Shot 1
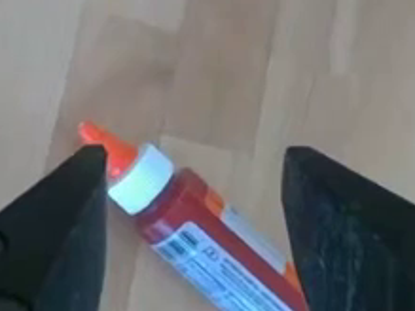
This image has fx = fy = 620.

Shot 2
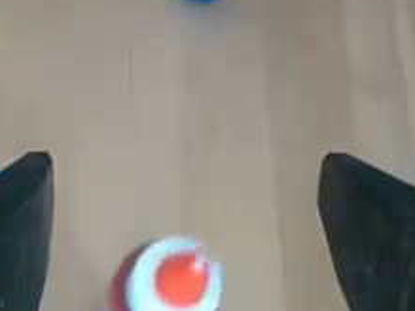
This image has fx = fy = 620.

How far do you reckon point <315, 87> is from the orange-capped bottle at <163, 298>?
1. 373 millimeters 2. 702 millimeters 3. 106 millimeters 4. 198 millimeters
4.

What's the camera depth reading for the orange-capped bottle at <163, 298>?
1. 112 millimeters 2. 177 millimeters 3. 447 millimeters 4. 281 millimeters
2.

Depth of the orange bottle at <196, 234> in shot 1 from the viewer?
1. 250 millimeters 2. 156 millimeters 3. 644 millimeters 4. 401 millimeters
1.

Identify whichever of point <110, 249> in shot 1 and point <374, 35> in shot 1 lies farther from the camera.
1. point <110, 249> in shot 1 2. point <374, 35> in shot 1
2.

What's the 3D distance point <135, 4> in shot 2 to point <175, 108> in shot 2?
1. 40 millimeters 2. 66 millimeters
2.

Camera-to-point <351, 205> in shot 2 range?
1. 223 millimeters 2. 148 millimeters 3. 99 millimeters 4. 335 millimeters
3.

